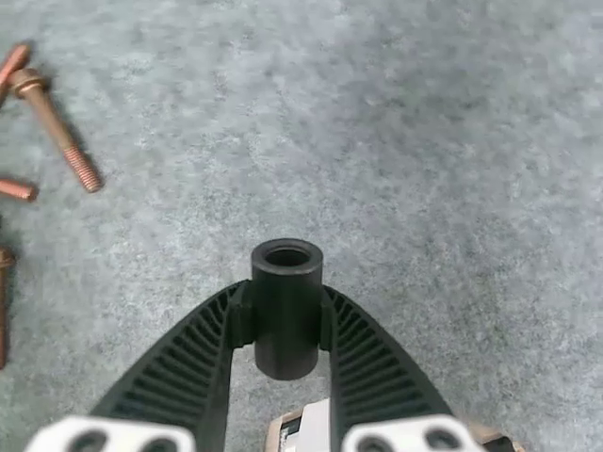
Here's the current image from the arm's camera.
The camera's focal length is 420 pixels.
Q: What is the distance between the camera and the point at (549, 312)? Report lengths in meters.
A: 0.226 m
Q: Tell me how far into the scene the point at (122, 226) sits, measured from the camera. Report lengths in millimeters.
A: 246 mm
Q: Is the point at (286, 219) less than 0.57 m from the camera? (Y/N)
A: Y
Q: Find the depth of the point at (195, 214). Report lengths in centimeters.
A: 24.2 cm
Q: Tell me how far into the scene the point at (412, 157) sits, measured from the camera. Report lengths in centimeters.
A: 22.9 cm
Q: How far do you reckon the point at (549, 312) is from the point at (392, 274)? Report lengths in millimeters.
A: 84 mm
